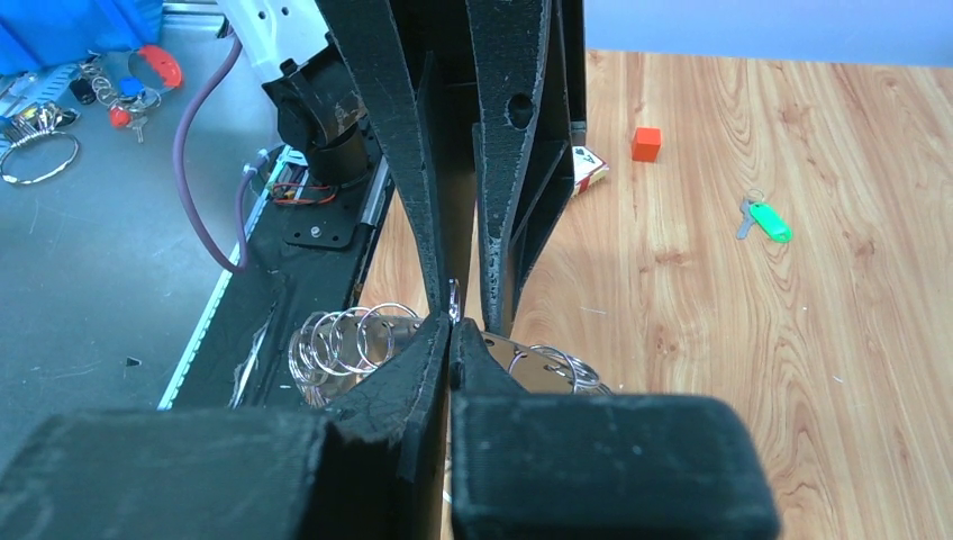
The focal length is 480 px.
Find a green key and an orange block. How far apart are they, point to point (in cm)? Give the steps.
Green key: pixel (765, 216), depth ~ 47.2 cm
Orange block: pixel (646, 141), depth ~ 50.8 cm
Offset in the image plane ~ 13.4 cm
Depth offset = 50.8 - 47.2 = 3.6 cm
Total distance = sqrt(offset in the image plane**2 + depth offset**2) = sqrt(13.4**2 + 3.6**2) = 13.9 cm
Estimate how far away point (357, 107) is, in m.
0.431
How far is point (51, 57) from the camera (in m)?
0.663
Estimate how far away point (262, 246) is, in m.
0.481
